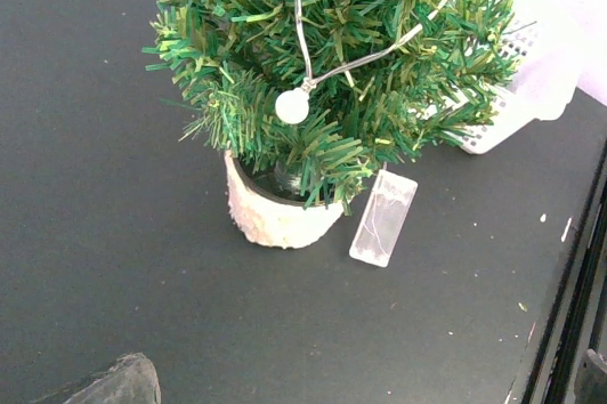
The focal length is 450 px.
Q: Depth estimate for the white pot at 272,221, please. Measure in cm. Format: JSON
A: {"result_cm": 32.4}
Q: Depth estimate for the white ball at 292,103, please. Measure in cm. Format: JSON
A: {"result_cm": 20.6}
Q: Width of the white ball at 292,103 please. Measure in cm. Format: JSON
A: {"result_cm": 1.5}
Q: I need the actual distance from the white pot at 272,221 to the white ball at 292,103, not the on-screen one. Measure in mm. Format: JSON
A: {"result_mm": 134}
